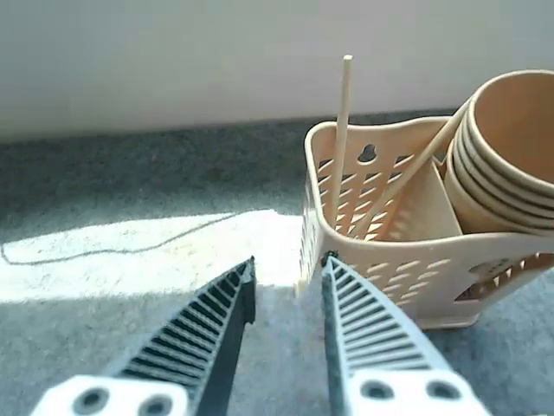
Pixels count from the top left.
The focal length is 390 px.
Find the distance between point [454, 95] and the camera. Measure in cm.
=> 43.2 cm or so.
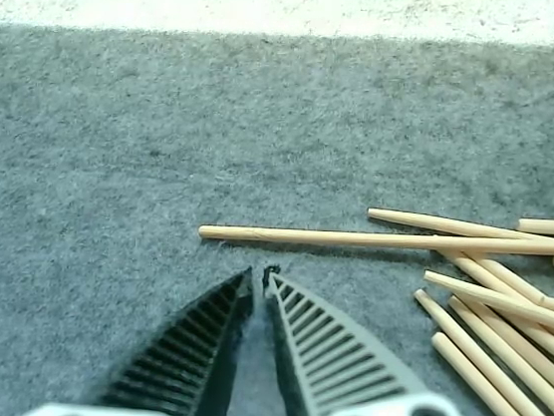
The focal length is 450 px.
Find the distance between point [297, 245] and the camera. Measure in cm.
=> 19.5 cm or so.
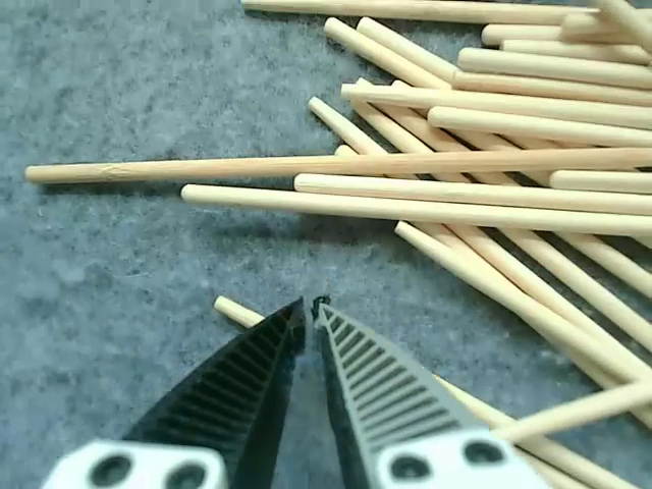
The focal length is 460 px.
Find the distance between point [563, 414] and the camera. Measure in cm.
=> 11.1 cm or so.
